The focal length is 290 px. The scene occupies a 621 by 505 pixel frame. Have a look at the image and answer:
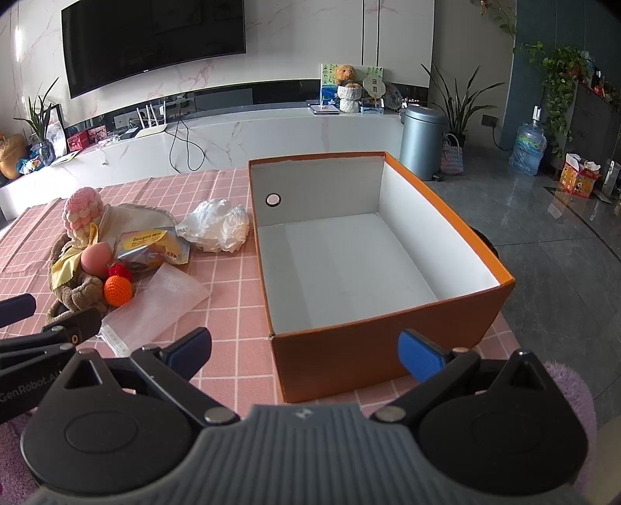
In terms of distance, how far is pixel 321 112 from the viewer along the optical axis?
149.9 cm

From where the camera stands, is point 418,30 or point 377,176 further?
point 418,30

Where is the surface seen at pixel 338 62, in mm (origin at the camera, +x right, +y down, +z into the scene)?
(184, -1222, 1452)

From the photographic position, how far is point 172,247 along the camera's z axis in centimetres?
37.1

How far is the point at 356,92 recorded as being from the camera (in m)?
1.451

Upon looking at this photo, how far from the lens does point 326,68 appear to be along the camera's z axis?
4.775 feet

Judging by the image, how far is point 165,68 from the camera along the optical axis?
1.322 meters

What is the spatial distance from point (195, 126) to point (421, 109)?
124.8 cm

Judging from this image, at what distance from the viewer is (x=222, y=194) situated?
55.5 cm

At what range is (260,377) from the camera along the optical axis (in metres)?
0.271

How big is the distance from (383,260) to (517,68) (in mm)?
2352

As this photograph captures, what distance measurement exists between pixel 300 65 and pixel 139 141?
1.053m

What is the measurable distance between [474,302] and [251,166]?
321 millimetres

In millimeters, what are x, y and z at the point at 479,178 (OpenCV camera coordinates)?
(1110, -554, 1591)

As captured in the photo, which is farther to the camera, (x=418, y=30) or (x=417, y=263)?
(x=418, y=30)

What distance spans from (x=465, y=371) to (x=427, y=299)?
11.40 inches

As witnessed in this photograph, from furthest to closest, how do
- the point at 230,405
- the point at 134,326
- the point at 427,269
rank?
the point at 427,269 > the point at 134,326 > the point at 230,405

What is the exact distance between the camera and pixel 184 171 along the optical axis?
1.552 meters

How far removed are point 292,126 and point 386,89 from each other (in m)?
0.671

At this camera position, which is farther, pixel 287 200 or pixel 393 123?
pixel 393 123

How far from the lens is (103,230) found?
1.236ft

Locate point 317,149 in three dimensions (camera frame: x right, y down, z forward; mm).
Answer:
(53, -659, 1580)

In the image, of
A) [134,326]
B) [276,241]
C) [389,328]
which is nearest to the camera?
[389,328]
